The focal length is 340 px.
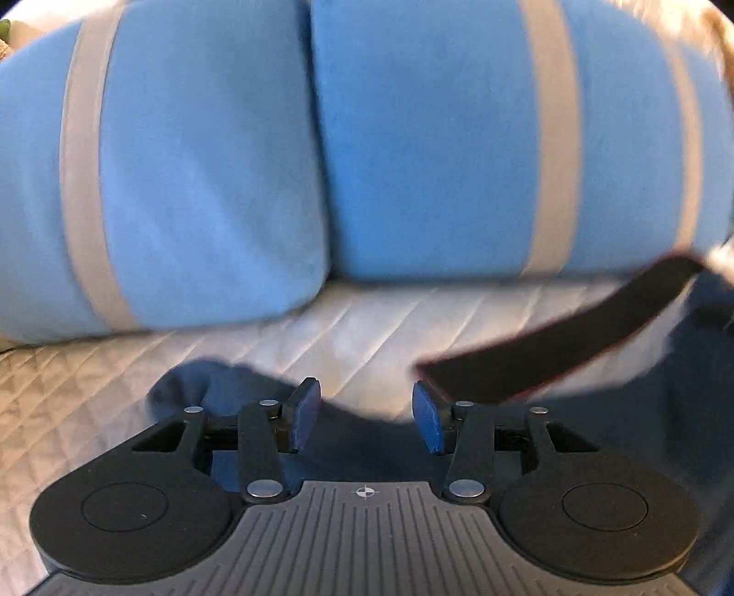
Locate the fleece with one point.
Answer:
[358, 436]

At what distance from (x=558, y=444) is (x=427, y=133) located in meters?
0.225

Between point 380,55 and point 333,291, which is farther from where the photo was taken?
point 333,291

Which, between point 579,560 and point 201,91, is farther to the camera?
point 201,91

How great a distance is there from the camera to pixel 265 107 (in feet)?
0.696

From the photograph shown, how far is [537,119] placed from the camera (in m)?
0.218

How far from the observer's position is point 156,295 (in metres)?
0.247

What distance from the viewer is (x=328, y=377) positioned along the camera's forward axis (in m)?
0.225

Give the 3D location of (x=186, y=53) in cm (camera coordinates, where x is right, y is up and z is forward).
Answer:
(-13.5, 19.1, 17.7)

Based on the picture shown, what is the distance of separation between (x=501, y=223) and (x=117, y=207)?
30.6cm

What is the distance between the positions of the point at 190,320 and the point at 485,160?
0.901 feet

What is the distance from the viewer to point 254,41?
19.4cm

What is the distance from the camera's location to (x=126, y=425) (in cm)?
19.9

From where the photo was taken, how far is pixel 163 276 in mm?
238

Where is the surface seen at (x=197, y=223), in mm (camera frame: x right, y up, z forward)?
(-122, 60, 224)

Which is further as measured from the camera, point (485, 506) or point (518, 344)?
point (518, 344)

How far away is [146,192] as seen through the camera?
0.672 feet

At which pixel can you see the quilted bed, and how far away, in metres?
(92,381), 0.227 metres

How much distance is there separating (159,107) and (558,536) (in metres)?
0.297
